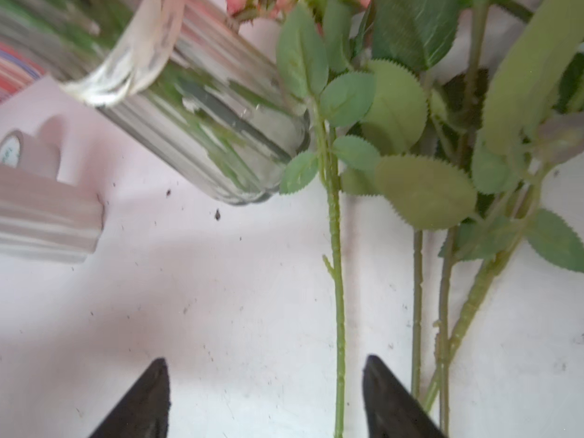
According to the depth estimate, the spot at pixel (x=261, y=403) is 22.4 cm from the camera.
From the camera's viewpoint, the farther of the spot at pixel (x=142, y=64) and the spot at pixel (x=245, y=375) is the spot at pixel (x=245, y=375).
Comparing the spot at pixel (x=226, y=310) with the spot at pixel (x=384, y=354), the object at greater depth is the spot at pixel (x=226, y=310).
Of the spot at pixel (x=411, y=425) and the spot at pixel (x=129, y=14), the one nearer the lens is the spot at pixel (x=411, y=425).
